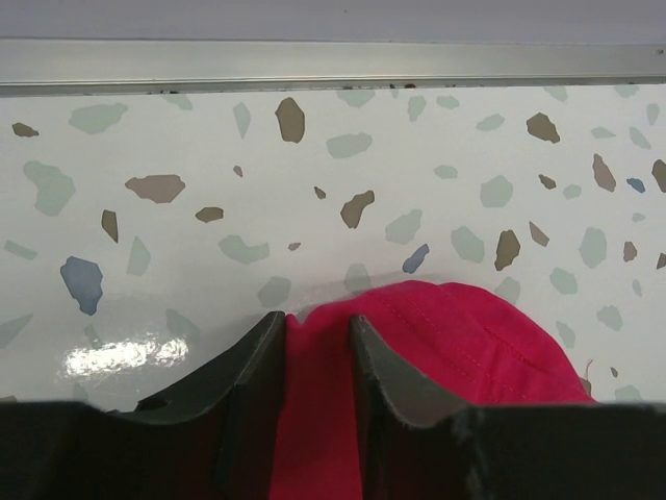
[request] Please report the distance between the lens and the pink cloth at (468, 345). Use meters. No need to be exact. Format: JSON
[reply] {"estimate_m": 0.16}
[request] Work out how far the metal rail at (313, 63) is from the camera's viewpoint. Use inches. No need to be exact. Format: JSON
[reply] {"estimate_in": 8}
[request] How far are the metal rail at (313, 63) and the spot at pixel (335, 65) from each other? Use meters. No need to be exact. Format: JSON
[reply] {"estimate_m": 0.01}
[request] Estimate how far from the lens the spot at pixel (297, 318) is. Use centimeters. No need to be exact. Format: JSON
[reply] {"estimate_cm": 16}
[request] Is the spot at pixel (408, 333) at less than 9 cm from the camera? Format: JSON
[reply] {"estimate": false}
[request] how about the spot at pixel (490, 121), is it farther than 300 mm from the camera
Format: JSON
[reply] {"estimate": false}
